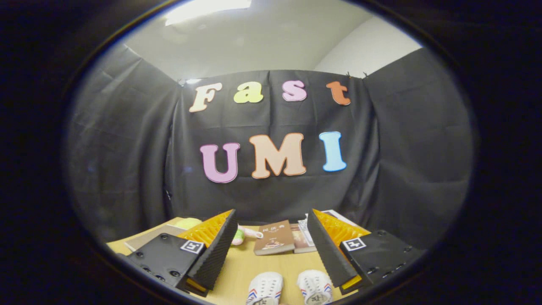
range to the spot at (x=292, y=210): 0.899m
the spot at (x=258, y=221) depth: 0.913m
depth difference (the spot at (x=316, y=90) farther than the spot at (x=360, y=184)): 0.158m
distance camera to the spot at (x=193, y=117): 1.019m
